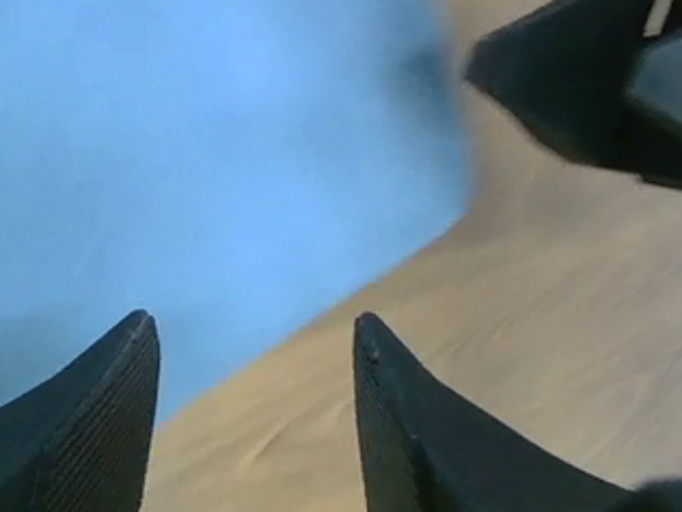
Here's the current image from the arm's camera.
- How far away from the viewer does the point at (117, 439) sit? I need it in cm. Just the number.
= 10.8
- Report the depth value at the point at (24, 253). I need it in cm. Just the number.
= 21.2
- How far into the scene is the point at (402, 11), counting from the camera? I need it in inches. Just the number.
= 13.7
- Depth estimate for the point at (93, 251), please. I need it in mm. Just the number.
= 230
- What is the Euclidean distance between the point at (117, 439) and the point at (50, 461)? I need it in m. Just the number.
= 0.026
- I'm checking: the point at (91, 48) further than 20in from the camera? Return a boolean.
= False
